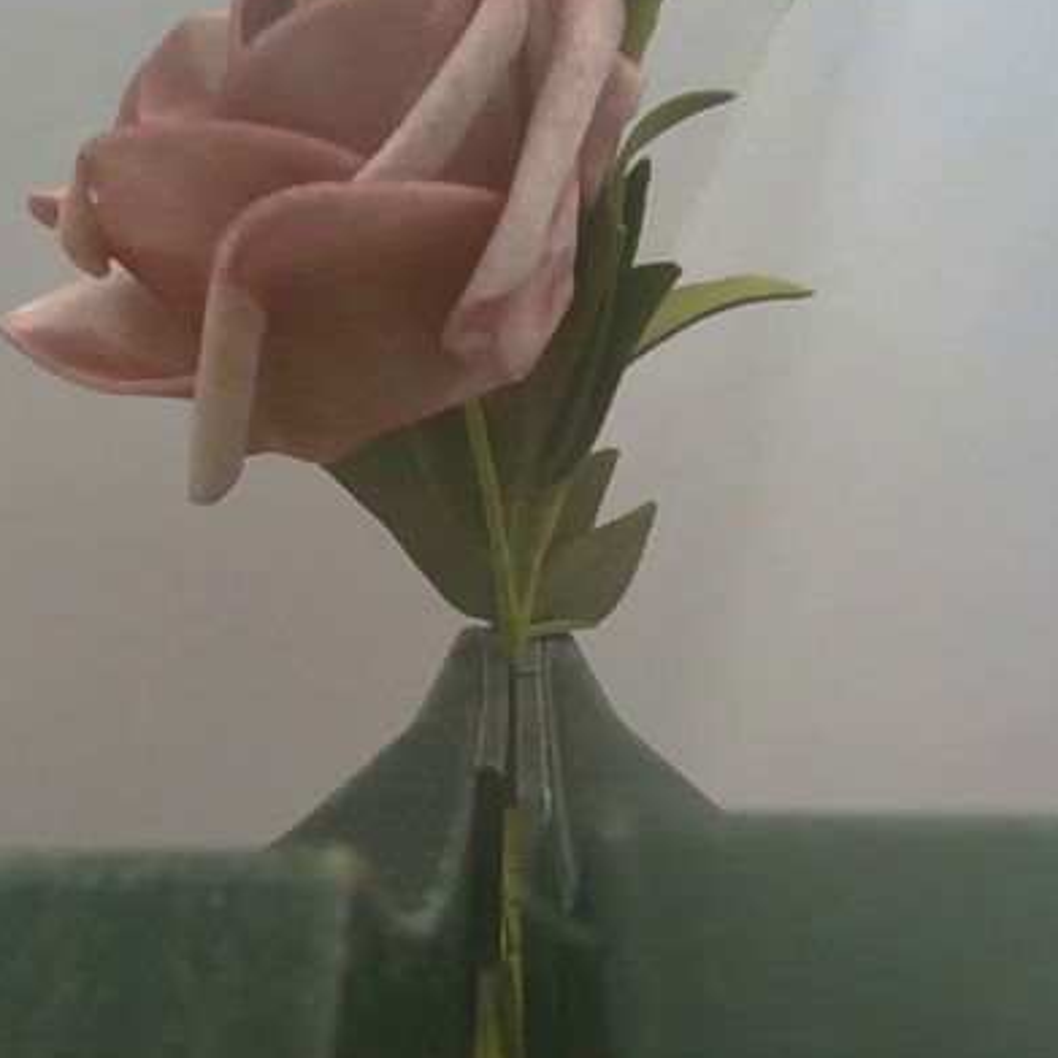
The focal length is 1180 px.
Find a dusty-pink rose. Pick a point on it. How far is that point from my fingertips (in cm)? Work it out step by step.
Where the fingertips would meet: pixel (517, 647), depth ≈ 14.9 cm
Dusty-pink rose: pixel (334, 185), depth ≈ 8.5 cm
Ahead = object depth - fingertip depth = 8.5 - 14.9 = -6.4 cm
Right of the fingertips ≈ -1.2 cm
Down from the fingertips ≈ -4.1 cm
Distance = √(ahead² + right² + down²) = √((-6.4)² + (-1.2)² + (-4.1)²) = 7.7 cm
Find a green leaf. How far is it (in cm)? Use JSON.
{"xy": [591, 566], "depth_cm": 13.5}
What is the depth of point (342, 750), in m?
0.71
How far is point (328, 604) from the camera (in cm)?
66.9
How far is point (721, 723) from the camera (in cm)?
49.1
